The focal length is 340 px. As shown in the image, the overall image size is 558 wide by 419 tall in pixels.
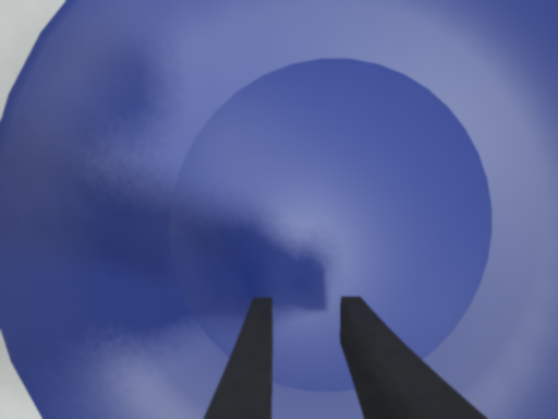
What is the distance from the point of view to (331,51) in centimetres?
13.0

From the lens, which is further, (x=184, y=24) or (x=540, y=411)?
(x=540, y=411)

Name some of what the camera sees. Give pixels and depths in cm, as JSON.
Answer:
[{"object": "plate", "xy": [280, 199], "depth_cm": 13.1}]

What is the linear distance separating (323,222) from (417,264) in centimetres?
4.5

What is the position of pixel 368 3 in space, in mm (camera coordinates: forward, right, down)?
(125, 34, -77)

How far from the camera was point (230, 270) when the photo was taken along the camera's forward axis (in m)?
0.129

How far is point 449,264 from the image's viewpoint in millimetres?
143

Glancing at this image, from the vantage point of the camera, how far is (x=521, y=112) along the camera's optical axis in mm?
137

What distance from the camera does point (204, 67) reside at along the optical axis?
0.392 feet

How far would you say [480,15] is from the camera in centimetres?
12.7

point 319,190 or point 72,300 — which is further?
point 319,190

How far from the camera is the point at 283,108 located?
12.9 centimetres

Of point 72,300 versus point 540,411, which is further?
point 540,411

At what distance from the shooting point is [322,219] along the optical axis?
0.439 ft

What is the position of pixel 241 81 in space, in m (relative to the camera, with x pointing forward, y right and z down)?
(0.125, -0.014, -0.048)

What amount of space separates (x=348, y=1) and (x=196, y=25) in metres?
0.056

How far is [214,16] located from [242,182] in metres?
0.058

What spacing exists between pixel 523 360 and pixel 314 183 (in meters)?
0.115
